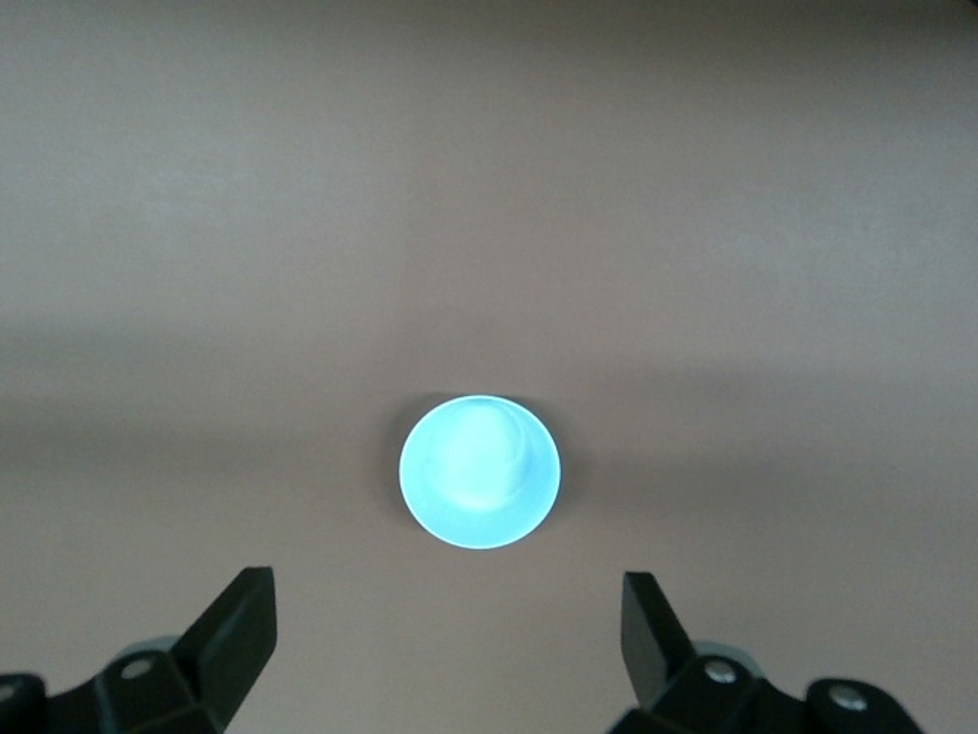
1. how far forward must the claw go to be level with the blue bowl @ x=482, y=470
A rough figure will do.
0.31 meters
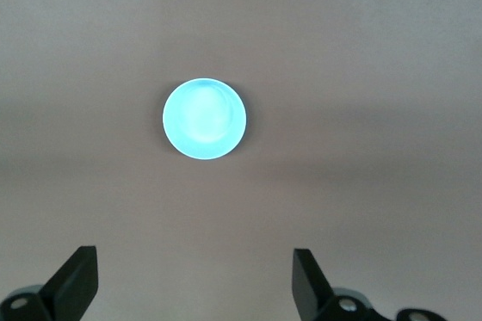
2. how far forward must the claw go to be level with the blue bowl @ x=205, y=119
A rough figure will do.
0.37 meters
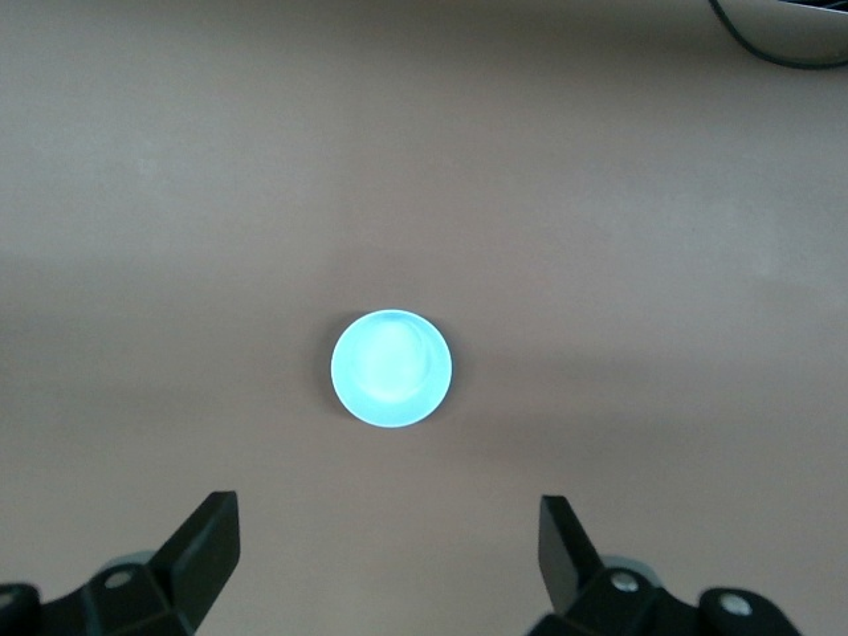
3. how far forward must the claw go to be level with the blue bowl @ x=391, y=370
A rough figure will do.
0.39 meters
